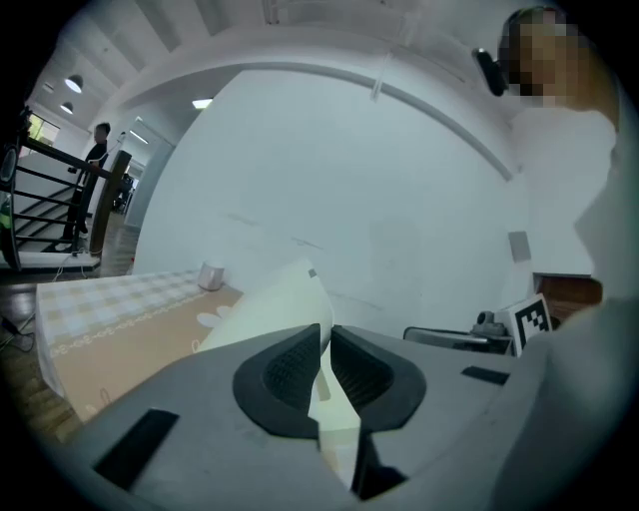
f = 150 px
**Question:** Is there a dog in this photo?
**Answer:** No, there isn't.

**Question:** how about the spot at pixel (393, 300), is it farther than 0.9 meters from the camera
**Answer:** No

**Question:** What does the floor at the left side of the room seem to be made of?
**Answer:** It looks like it is made of brown wood or a wood-look material.

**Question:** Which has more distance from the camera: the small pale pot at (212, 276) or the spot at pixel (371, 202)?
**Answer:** The spot at pixel (371, 202), by depth.

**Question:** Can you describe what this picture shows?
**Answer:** A fisheye view past dark gripper jaws shows a pale sheet in front of them, a table with a checked cloth and a small pale cup-like container, a white wall, a person close by on the right, and another person standing near a stair railing in the background.

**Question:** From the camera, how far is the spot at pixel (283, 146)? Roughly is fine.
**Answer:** Approximately 0.60 meters.

